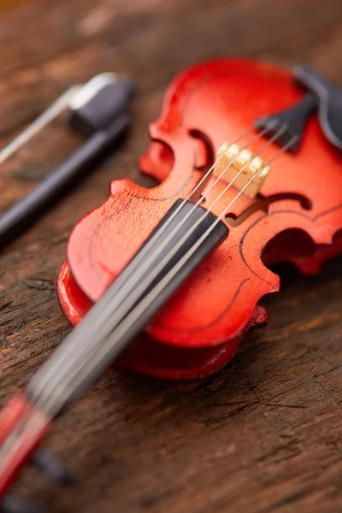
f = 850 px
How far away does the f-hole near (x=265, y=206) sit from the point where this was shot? roughly 116 mm
